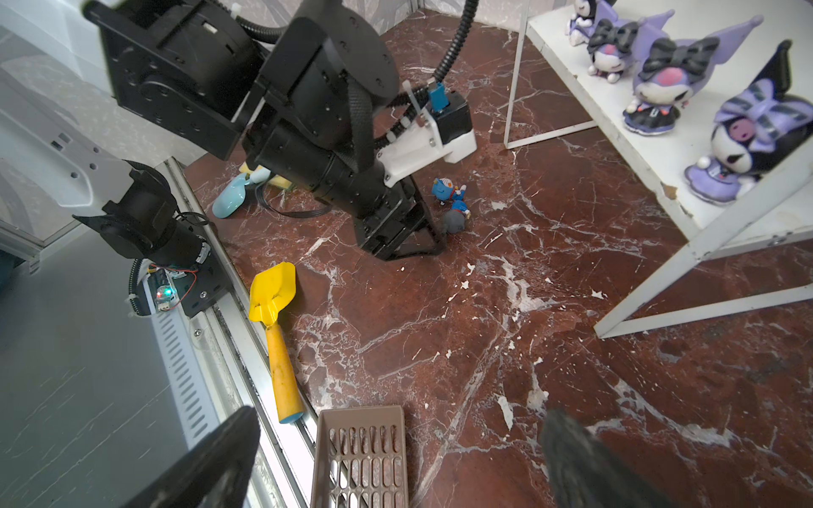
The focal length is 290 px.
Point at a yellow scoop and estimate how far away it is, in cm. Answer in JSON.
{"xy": [275, 282], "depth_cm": 38.5}
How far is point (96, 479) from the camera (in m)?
0.324
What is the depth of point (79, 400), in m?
0.378
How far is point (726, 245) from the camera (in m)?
0.158
